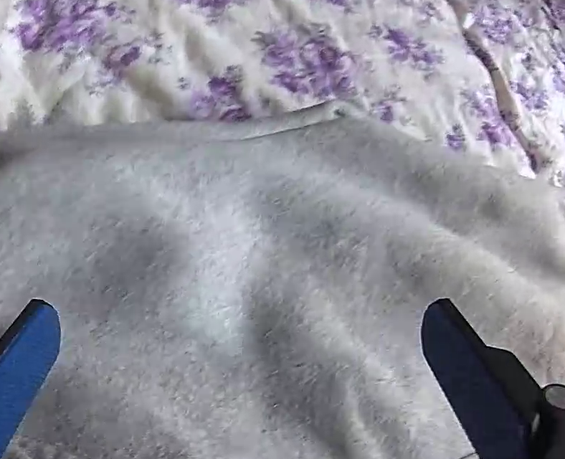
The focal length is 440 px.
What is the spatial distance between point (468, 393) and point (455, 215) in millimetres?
148

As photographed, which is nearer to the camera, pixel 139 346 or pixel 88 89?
pixel 139 346

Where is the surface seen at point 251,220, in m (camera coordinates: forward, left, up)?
(0.166, 0.012, 0.003)

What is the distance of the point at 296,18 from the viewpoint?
0.277 meters

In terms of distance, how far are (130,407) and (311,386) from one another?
6.7cm

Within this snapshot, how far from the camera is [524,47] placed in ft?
1.355

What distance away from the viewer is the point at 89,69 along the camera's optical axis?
0.204m

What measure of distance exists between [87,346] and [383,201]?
0.463ft

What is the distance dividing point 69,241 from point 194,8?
0.632 ft

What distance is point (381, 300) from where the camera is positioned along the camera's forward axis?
182 mm

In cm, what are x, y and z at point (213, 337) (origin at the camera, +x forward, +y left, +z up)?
(15.2, 2.4, -3.9)

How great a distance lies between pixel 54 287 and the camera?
0.398ft

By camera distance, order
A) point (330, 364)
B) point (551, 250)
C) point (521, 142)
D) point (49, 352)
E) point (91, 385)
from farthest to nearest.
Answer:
point (521, 142) > point (551, 250) > point (330, 364) > point (91, 385) > point (49, 352)

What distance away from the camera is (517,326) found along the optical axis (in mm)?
203

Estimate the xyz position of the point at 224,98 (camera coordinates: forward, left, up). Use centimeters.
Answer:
(22.9, 3.1, 7.1)

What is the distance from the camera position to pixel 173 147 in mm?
158

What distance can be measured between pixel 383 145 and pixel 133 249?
0.135 m

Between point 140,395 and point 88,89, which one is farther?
point 88,89

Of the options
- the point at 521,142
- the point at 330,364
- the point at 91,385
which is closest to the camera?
the point at 91,385

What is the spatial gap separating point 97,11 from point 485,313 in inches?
10.62

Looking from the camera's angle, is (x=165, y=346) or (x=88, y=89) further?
(x=88, y=89)

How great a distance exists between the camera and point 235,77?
23.8 centimetres

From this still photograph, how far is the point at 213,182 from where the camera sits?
0.159 meters
